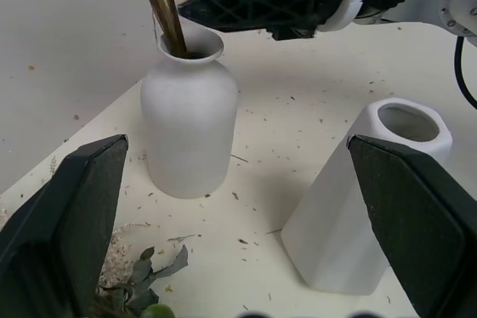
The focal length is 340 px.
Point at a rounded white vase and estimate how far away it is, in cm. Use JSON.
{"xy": [189, 94], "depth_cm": 22.6}
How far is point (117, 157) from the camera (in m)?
0.09
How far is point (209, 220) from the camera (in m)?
0.28
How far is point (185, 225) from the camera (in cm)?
27.7
